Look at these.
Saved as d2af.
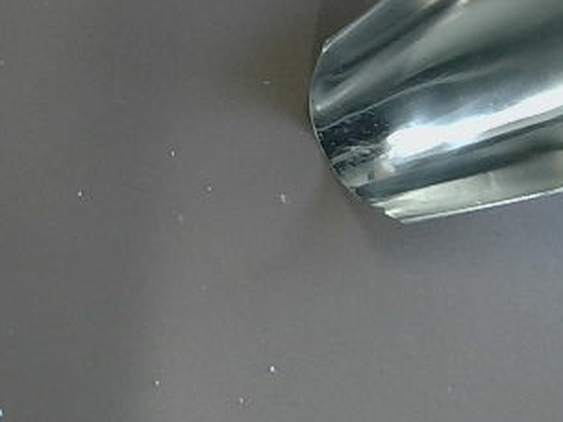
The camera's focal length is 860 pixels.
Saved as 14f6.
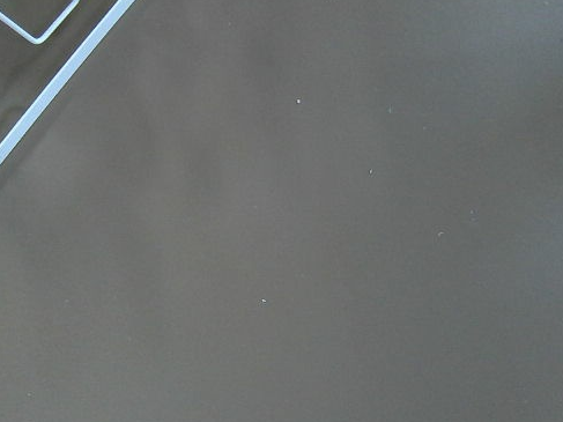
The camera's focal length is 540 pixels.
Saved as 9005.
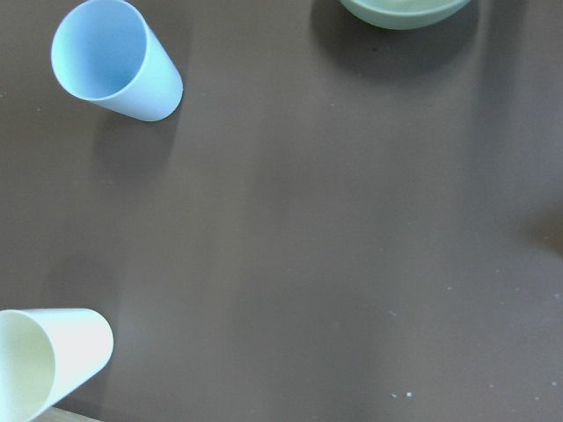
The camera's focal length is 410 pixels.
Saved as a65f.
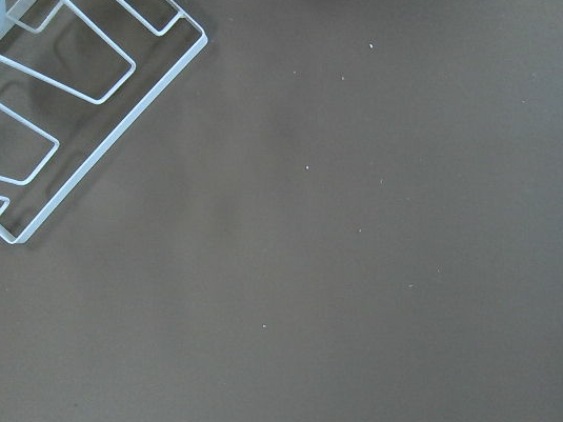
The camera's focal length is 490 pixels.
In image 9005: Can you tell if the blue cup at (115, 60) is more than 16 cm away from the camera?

yes

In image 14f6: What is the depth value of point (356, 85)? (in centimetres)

35.8 cm

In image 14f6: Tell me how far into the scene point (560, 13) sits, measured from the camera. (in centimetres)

37.1 cm

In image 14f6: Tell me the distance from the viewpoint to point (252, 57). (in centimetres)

35.6 cm

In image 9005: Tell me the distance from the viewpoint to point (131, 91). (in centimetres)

29.9 cm

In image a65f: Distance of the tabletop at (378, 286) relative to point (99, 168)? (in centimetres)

24.3 cm

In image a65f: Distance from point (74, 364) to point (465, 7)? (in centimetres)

42.5 cm

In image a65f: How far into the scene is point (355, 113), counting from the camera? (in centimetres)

39.5 cm

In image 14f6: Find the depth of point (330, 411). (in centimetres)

33.6 cm

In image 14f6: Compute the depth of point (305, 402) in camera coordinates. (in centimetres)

33.6 cm

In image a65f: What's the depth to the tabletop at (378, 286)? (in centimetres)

38.8 cm

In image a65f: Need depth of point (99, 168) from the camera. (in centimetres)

39.9 cm

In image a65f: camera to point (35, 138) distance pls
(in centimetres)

40.1 cm

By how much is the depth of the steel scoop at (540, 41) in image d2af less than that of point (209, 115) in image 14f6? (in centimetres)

5.1 cm

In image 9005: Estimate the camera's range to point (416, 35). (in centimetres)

33.0 cm

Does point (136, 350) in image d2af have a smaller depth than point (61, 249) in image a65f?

yes

